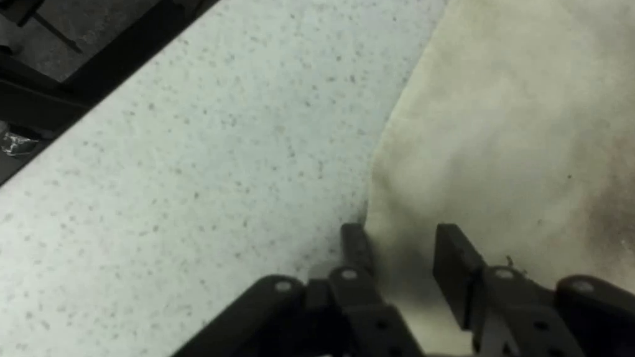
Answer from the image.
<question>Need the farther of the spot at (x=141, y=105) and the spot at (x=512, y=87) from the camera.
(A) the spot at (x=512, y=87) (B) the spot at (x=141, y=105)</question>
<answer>(A)</answer>
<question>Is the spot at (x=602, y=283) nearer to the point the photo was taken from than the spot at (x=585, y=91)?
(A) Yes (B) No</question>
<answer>(A)</answer>
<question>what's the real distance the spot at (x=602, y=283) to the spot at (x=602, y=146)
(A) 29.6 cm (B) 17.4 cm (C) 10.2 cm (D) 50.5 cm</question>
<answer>(C)</answer>
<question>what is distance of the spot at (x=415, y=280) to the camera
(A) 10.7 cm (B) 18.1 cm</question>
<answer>(B)</answer>
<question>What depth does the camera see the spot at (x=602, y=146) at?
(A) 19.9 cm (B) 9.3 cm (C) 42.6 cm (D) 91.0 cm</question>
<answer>(A)</answer>
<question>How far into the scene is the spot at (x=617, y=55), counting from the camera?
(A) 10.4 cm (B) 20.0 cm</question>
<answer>(B)</answer>
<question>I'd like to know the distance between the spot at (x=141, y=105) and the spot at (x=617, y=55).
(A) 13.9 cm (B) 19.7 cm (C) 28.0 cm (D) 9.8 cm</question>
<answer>(B)</answer>
